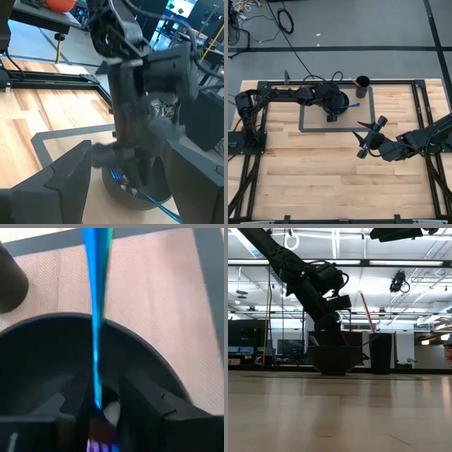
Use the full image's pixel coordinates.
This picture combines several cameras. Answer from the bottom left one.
Operator: By how much, and which way, is the bowl seen at column 24, row 368 off to the side of the gripper? Round it.
Robot: left by 0.06 m
Operator: Would the bowl seen at column 24, row 368 remain out ahead of the end effector after it moves 0.02 m forward?
Robot: yes
